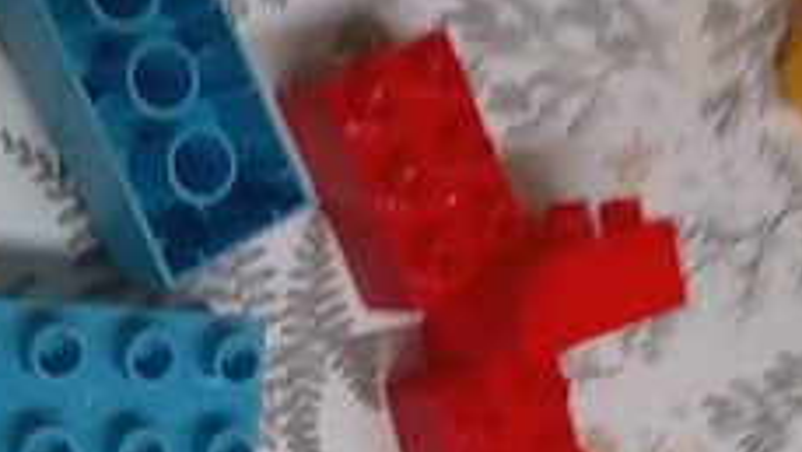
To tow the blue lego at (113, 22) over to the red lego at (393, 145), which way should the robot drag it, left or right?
right
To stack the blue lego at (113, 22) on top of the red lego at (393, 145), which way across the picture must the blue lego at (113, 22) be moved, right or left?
right
